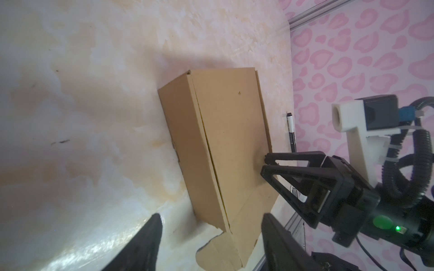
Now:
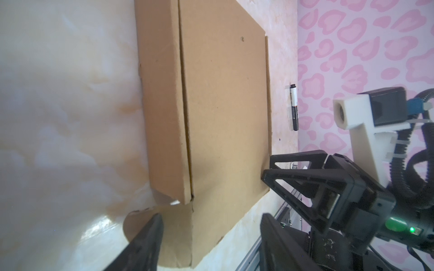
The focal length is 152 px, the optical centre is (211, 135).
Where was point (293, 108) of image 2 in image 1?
[290, 134]
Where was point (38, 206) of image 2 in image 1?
[95, 215]
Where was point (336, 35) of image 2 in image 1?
[326, 70]
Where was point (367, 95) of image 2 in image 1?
moved
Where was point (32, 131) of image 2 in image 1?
[97, 161]
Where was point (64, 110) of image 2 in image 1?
[117, 146]
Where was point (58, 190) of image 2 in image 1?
[108, 204]
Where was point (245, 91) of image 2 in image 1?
[244, 127]
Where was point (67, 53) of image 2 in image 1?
[122, 107]
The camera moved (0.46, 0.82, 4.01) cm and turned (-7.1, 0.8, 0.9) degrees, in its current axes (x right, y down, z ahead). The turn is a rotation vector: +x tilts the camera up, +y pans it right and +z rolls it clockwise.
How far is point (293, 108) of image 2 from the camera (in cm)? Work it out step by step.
Same point in image 1: (290, 134)
Lens distortion: small
Corrected for the turn = (290, 134) rotated by (7.1, -0.8, -0.9) degrees = (288, 114)
Shift in y = 114 - 108 = 6 px, too small to triangulate
Depth by eye: about 49.9 cm
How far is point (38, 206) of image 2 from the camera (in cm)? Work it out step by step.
Same point in image 1: (95, 215)
Lens distortion: small, but non-square pixels can throw off triangulation
Depth by eye: about 8.4 cm
